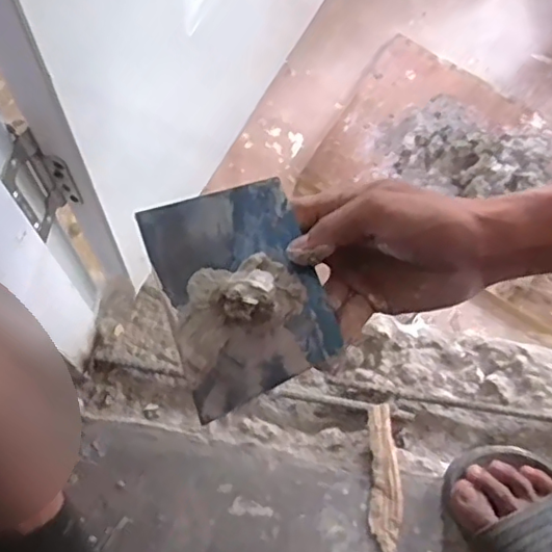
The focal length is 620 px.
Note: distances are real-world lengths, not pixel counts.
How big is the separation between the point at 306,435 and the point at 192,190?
0.555 meters

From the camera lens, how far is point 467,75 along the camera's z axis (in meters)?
1.126

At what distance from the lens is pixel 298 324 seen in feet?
1.245

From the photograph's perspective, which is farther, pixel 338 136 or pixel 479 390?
pixel 338 136

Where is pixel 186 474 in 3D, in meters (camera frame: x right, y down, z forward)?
(-0.090, 0.197, 0.601)

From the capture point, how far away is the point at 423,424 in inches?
25.40

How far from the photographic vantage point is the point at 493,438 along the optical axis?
0.656 metres

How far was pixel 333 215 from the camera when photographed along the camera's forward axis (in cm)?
37.0

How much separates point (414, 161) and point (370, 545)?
2.148 feet

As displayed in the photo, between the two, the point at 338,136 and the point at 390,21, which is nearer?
the point at 338,136

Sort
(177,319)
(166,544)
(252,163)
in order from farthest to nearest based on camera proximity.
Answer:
(252,163) > (166,544) > (177,319)

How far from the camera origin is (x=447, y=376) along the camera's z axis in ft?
2.228

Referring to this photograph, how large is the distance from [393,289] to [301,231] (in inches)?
2.69

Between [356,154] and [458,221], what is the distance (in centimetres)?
71.3

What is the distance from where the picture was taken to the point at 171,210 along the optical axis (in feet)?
1.352

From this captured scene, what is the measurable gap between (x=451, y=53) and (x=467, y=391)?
0.709 m

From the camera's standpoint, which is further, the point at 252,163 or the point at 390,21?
the point at 390,21

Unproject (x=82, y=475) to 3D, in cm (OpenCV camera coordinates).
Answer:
(-18.8, 19.3, 58.1)

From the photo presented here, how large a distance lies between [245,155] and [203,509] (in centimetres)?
59.8

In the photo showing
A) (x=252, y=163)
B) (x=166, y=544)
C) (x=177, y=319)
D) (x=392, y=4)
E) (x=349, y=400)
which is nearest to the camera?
(x=177, y=319)

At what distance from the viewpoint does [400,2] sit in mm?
1187

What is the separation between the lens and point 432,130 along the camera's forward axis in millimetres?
1085

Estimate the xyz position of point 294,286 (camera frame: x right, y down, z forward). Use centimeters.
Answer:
(1.1, 0.7, 38.6)
